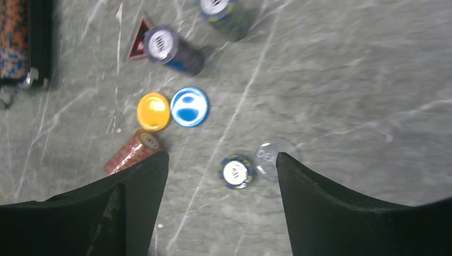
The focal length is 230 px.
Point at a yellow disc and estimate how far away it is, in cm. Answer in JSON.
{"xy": [153, 109], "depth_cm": 30.2}
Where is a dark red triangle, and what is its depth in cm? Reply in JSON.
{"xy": [137, 54], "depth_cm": 31.1}
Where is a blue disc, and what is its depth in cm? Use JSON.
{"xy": [188, 106], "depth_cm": 28.7}
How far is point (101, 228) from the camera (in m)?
0.074
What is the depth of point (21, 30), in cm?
32.1
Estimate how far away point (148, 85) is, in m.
0.309
